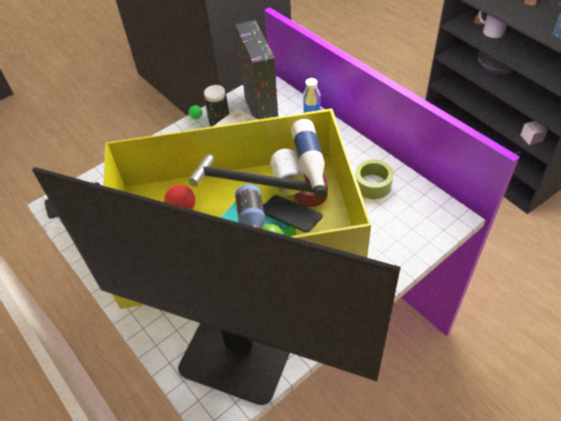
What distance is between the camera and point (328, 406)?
70.69 inches

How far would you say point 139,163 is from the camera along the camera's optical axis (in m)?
1.507

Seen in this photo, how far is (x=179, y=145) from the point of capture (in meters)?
1.479

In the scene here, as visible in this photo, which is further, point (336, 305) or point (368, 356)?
point (368, 356)

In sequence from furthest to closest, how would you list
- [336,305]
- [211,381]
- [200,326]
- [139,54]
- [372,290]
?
[139,54]
[200,326]
[211,381]
[336,305]
[372,290]

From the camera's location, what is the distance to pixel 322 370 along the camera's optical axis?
187.4 cm

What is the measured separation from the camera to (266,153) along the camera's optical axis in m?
1.556

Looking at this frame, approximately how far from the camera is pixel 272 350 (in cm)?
121.7

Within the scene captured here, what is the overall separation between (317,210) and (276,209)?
0.139 m

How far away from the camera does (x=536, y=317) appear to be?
6.416 feet

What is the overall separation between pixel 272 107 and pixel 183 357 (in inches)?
29.58

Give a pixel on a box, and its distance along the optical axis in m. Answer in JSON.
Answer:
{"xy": [257, 71], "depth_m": 1.490}

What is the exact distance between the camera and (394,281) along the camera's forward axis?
30.74 inches

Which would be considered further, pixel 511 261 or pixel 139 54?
pixel 139 54

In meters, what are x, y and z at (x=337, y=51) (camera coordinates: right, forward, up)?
(0.162, 1.566, 0.450)

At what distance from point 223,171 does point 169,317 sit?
0.386 meters

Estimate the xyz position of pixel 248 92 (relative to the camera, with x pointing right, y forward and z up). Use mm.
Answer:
(-97, 1677, 357)

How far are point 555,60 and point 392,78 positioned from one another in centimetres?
98.8

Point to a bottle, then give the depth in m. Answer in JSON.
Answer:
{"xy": [309, 154], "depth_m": 1.360}
